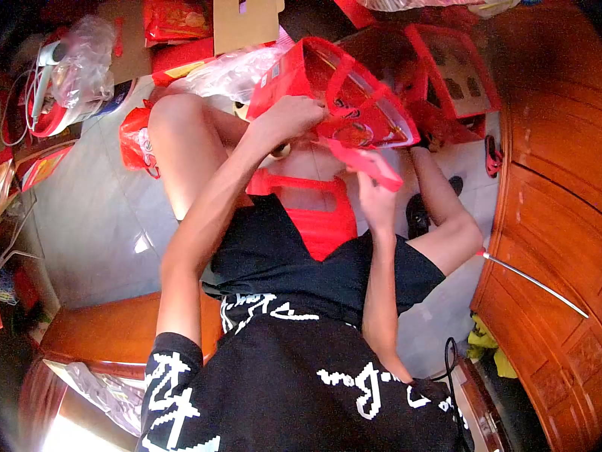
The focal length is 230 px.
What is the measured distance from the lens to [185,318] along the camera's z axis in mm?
241

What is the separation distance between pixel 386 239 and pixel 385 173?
0.113 m

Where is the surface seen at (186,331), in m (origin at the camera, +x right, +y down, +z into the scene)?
(-0.137, 0.123, 0.231)

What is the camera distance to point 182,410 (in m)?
0.137

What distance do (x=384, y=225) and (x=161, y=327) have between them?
37.0 cm

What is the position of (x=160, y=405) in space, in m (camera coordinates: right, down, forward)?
(-0.132, 0.164, 0.136)

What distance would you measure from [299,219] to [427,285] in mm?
363

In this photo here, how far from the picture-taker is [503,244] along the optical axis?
1070 mm

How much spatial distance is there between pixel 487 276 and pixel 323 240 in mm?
1496

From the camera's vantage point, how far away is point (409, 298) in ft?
1.697

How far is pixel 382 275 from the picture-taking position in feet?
1.274

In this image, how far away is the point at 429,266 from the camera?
1.658ft

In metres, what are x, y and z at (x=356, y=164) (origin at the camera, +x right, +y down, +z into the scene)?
(0.093, -0.105, 0.378)

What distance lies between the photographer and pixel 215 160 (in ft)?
1.076

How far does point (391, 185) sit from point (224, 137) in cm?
30.5

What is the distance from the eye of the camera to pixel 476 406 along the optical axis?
2976mm

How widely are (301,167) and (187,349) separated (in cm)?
71.7

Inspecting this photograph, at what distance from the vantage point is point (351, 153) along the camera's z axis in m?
0.382
